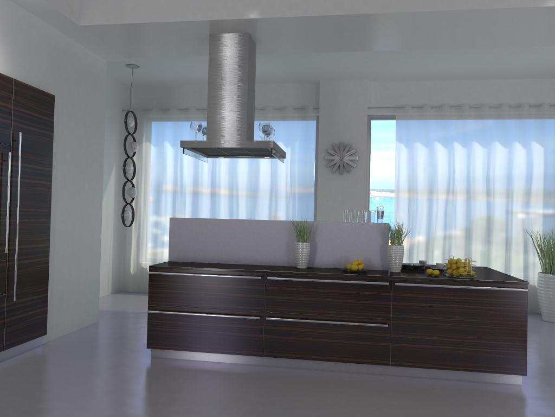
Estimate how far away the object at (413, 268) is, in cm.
476.0
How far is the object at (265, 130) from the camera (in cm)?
505.8
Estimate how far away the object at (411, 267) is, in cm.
476.0
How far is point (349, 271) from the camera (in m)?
4.40
